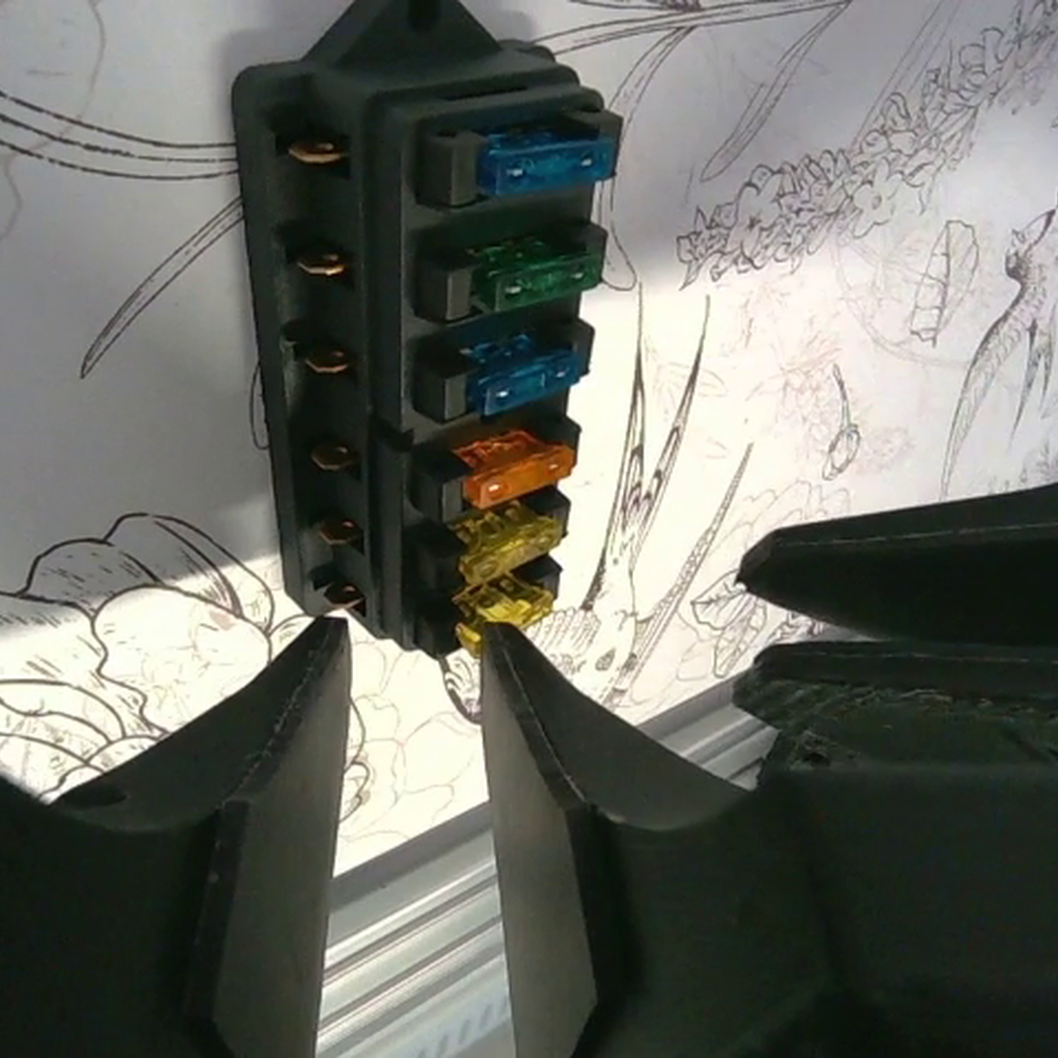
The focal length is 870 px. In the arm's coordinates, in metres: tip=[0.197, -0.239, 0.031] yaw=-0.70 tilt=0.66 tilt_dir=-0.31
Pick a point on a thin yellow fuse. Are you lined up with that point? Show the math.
Thin yellow fuse: at (501, 538)
Where the gripper would land if lowered straight down: (375, 625)
Offset right in the picture ≈ 0.020 m
Offset up in the picture ≈ 0.017 m
Picture right, in the arm's axes = (cos(yaw), sin(yaw)) = (cos(-0.70), sin(-0.70)) = (0.765, -0.644)
Picture up, in the arm's axes = (-sin(yaw), cos(yaw)) = (0.644, 0.765)
Move = offset right * picture right + offset up * picture up = 0.020 * (0.765, -0.644) + 0.017 * (0.644, 0.765) = (0.026, 0.000) m
Goal = tip + move = (0.197, -0.239) + (0.026, 0.000) = (0.223, -0.239) m
Distance to move = sqrt(0.026^2 + 0.000^2) = 0.026 m
Lined up (within 0.02 m)? 0.026 >= 0.02, so no
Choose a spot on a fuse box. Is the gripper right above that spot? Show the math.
Fuse box: at (428, 155)
Where the gripper would land if lowered straight down: (375, 625)
Offset right in the picture ≈ 0.008 m
Offset up in the picture ≈ 0.077 m
Picture right, in the arm's axes = (cos(yaw), sin(yaw)) = (cos(-0.70), sin(-0.70)) = (0.765, -0.644)
Picture up, in the arm's axes = (-sin(yaw), cos(yaw)) = (0.644, 0.765)
Move = offset right * picture right + offset up * picture up = 0.008 * (0.765, -0.644) + 0.077 * (0.644, 0.765) = (0.056, 0.054) m
Goal = tip + move = (0.197, -0.239) + (0.056, 0.054) = (0.253, -0.185) m
Distance to move = sqrt(0.056^2 + 0.054^2) = 0.078 m
Lined up (within 0.02 m)? 0.078 >= 0.02, so no
